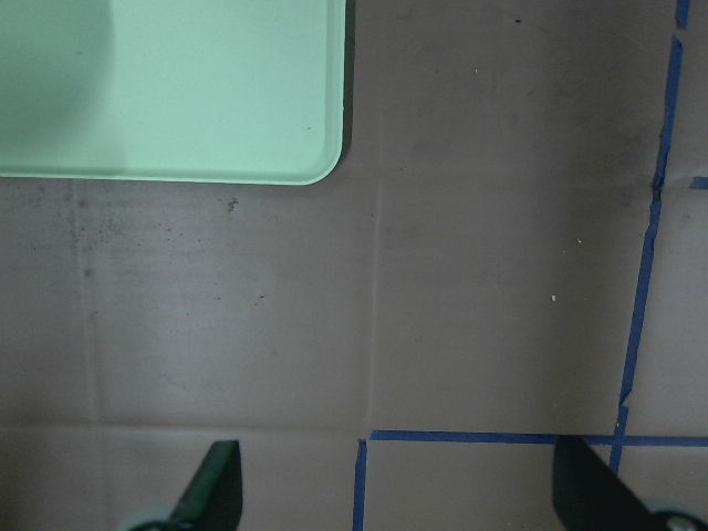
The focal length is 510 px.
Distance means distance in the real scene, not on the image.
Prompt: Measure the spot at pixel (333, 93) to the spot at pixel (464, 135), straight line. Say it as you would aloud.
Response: Eleven centimetres

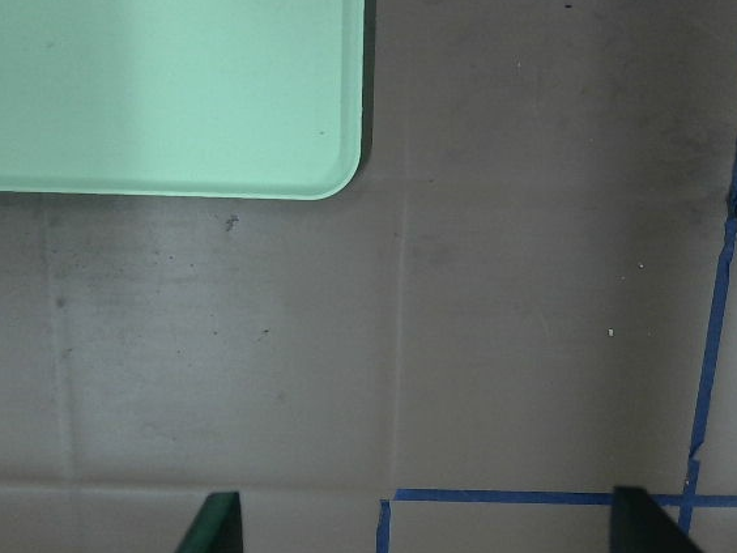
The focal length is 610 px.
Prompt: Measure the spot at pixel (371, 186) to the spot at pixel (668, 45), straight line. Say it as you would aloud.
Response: Twenty-two centimetres

